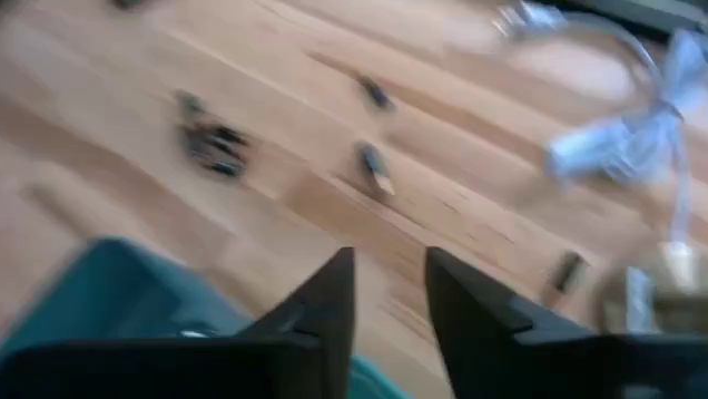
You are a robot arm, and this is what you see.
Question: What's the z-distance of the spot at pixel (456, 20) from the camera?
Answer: 337 millimeters, roughly.

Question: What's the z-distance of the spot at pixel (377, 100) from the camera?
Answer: 326 millimeters, roughly.

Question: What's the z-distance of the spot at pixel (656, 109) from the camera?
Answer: 256 millimeters, roughly.

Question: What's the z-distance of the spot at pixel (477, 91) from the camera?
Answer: 313 millimeters, roughly.

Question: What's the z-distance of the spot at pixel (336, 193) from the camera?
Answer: 310 millimeters, roughly.

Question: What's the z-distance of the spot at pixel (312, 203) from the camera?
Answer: 311 millimeters, roughly.

